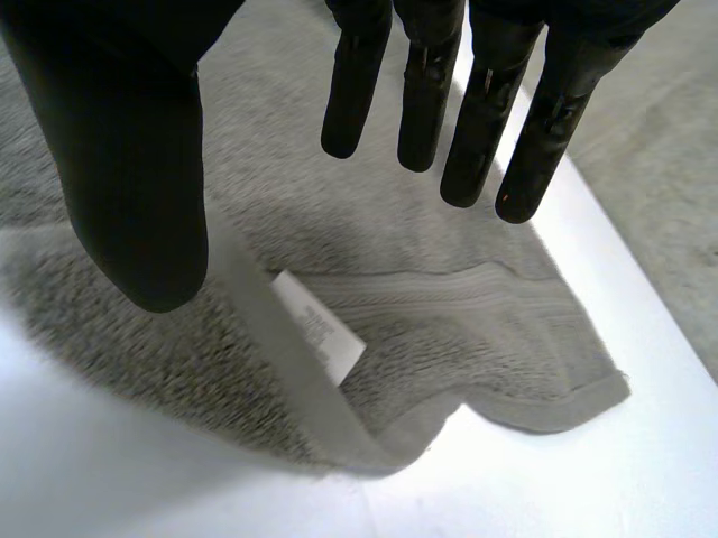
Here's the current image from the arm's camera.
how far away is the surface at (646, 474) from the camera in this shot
37.7 centimeters.
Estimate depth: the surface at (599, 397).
40.1 centimeters.
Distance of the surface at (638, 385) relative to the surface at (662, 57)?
42.4 centimeters.
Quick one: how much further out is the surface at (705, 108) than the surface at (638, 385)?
9.2 centimeters.
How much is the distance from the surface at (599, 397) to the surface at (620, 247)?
26.2 centimeters.
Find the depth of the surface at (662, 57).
56.5 centimeters.
